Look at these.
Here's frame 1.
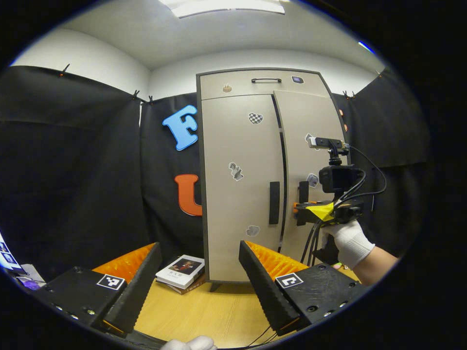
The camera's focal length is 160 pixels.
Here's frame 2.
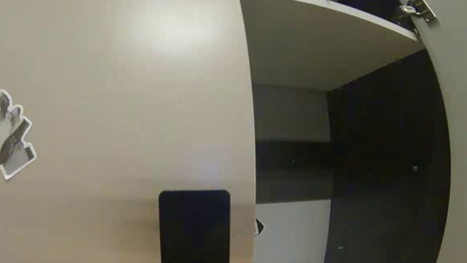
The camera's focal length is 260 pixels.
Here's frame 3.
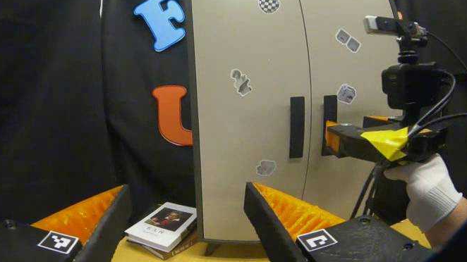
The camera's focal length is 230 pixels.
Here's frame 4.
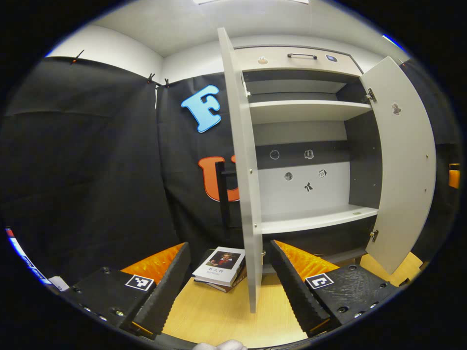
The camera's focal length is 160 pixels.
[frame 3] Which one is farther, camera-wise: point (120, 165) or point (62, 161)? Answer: point (120, 165)
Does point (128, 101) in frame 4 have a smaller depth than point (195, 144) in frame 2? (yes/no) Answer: no
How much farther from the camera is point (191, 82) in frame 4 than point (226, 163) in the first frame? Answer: 37.2 cm
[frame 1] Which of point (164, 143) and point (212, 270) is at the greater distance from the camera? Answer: point (164, 143)
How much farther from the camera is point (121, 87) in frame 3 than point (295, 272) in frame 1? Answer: 81.7 cm
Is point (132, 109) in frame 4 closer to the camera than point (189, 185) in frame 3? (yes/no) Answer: yes
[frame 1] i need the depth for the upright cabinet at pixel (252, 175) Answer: around 47.2 cm
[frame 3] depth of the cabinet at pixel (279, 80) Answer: around 45.5 cm
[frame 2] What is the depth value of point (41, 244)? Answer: around 10.7 cm
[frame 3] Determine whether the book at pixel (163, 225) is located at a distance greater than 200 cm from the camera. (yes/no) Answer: no
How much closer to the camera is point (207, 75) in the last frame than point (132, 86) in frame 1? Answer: 26.1 cm
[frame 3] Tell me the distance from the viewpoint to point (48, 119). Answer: around 63.3 cm
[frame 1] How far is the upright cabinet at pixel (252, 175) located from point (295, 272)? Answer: around 39.9 cm
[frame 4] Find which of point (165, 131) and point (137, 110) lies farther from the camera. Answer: point (165, 131)
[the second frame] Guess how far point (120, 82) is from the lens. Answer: around 14.0 cm
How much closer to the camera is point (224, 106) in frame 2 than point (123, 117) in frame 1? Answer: 59.5 cm
